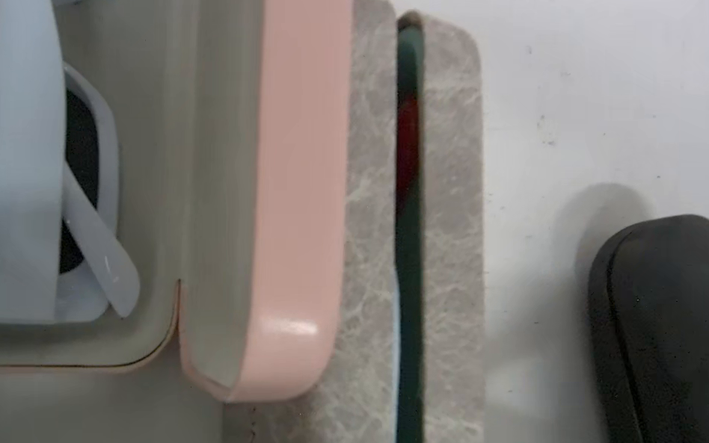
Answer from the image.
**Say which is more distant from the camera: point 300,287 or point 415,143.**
point 415,143

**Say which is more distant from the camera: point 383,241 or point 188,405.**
point 188,405

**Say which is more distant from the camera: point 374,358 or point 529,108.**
point 529,108

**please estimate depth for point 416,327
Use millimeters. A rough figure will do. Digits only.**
106

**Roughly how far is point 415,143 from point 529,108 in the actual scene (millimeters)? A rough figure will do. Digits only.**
122

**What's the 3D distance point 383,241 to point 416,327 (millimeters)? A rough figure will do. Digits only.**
20

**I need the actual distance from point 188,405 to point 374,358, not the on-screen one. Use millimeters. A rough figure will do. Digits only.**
68

